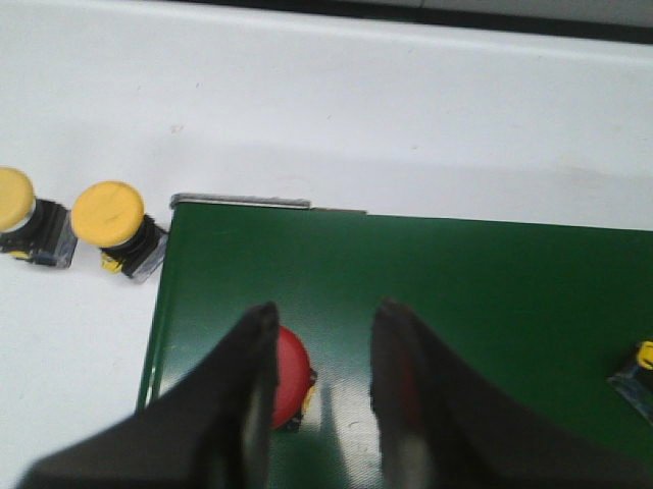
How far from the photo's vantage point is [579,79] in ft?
1.339

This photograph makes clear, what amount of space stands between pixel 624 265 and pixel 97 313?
0.318 meters

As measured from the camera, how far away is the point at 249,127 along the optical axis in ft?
1.240

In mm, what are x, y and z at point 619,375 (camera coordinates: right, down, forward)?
(149, 78, 258)

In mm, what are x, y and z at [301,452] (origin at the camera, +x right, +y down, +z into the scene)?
(-12, 110, 240)

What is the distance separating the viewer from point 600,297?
0.273m

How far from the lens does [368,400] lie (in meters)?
0.250

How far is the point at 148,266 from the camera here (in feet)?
1.058

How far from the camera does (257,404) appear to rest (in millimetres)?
94

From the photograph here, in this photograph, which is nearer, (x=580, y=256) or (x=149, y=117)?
(x=580, y=256)

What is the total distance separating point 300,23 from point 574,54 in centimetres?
22.8

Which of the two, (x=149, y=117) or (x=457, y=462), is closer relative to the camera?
(x=457, y=462)

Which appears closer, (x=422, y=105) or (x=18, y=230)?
(x=18, y=230)

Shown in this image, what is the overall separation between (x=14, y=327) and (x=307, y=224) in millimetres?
201

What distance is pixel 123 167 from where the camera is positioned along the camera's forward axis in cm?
36.2

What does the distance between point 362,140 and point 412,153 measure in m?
0.039

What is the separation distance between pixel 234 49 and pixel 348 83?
96 mm

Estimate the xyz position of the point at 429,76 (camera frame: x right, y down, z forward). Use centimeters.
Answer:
(8.2, -11.7, 40.3)

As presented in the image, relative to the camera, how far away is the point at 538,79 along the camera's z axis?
40.6cm

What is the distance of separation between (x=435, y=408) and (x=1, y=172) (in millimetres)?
280

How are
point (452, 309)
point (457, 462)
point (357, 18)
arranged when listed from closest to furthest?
point (457, 462), point (452, 309), point (357, 18)

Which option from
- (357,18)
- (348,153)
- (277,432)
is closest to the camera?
(277,432)

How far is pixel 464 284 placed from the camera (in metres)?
0.273
